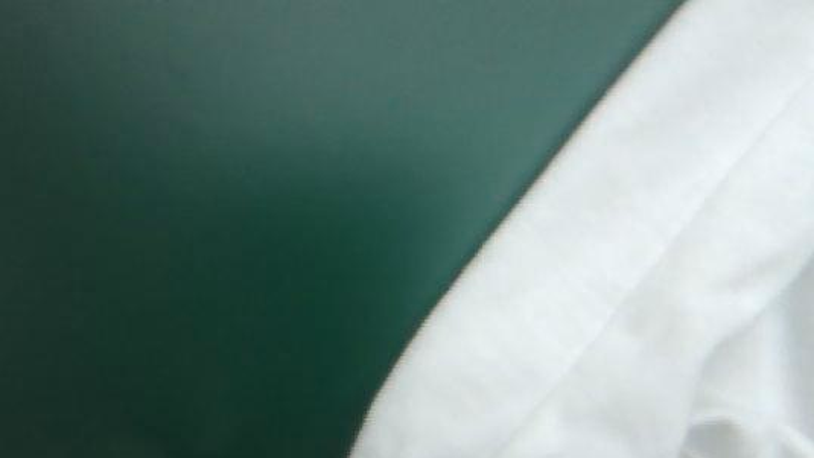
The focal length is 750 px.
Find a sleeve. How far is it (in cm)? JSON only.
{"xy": [534, 403], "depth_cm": 10.4}
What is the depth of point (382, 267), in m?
0.105
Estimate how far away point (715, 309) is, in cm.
10.4
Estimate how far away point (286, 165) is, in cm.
10.3
